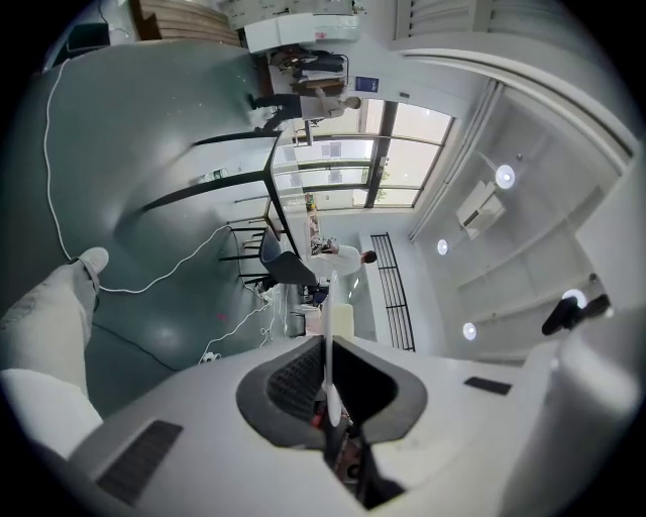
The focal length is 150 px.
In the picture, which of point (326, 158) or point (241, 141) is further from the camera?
point (326, 158)

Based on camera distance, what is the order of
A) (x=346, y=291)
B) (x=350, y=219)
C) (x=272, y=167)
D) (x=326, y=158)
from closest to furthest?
(x=272, y=167), (x=326, y=158), (x=350, y=219), (x=346, y=291)

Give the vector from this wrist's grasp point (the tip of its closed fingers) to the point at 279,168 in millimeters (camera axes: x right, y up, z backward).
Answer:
(-228, 499, -552)

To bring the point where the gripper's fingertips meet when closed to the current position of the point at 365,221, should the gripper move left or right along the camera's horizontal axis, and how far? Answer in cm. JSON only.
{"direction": "right", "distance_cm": 156.7}

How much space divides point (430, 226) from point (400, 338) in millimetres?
4496

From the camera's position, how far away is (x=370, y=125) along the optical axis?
3012 mm

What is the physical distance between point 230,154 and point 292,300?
10.021 ft

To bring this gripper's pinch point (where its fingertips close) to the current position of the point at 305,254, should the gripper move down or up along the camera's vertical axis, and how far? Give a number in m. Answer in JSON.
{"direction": "up", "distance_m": 0.095}

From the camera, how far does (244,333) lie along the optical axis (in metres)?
1.410

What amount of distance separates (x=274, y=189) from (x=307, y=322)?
3091 millimetres

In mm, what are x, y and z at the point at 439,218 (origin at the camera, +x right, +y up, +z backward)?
(4480, 1606, -5039)

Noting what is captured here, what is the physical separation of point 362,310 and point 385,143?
5644mm

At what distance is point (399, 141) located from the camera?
333.9 centimetres

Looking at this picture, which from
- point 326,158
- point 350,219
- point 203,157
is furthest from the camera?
point 350,219

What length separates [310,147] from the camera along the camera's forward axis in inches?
137.89

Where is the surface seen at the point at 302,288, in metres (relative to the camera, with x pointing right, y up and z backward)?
(-0.696, -0.900, -4.727)

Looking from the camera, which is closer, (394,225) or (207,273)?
(207,273)

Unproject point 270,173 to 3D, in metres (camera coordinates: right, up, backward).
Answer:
(-0.232, 0.369, -0.580)

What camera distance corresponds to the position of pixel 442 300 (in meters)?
4.881

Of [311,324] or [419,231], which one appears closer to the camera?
[311,324]

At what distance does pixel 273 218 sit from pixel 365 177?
161.78 inches

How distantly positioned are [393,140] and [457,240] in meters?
4.124

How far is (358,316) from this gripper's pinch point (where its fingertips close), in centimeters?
656.9

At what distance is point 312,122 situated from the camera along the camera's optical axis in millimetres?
2627

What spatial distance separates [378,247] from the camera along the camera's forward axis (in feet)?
19.583

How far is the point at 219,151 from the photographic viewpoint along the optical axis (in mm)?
1118

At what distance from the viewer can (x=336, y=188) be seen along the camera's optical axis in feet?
15.246
